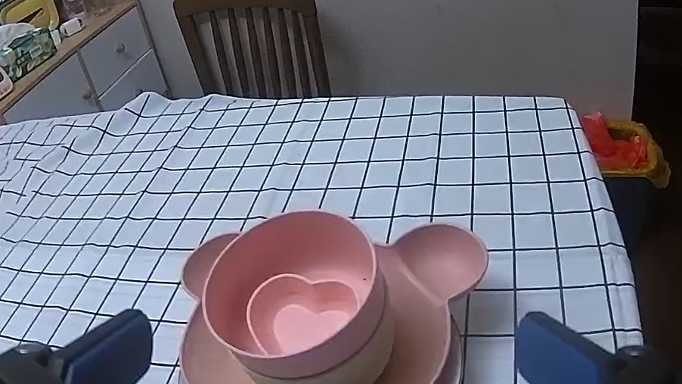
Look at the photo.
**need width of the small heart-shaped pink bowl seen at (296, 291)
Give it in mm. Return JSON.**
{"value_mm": 111}

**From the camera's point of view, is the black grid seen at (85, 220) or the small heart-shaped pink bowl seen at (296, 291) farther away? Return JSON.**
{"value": "black grid"}

